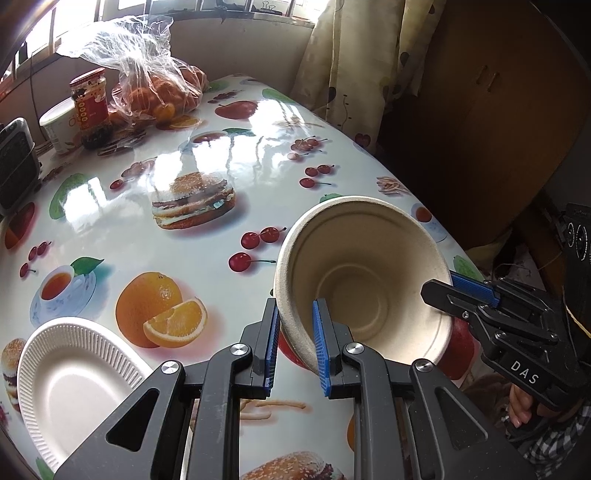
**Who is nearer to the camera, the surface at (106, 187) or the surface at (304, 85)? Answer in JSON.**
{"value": "surface at (106, 187)"}

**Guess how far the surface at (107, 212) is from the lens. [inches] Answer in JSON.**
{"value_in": 7.4}

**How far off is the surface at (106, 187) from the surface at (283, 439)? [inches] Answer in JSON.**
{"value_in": 12.8}

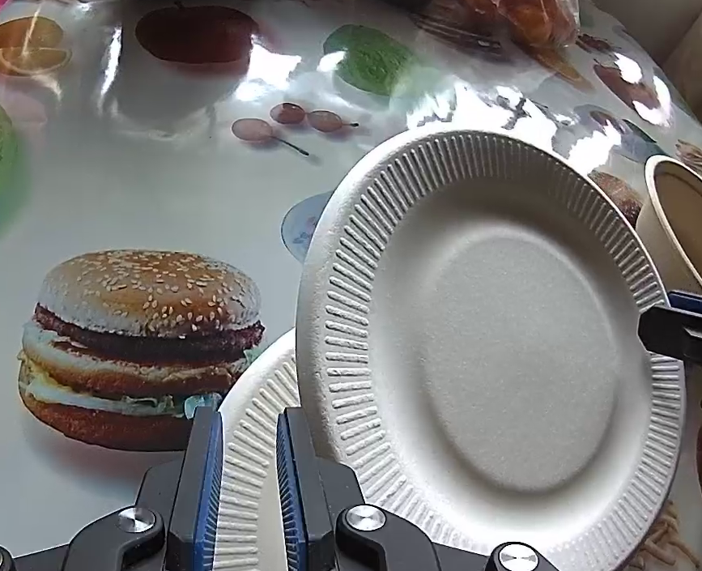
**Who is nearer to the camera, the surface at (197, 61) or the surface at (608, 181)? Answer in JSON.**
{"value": "surface at (197, 61)"}

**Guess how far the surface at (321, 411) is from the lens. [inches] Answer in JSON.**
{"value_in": 4.8}

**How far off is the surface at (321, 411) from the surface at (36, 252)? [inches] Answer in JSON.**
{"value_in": 5.5}

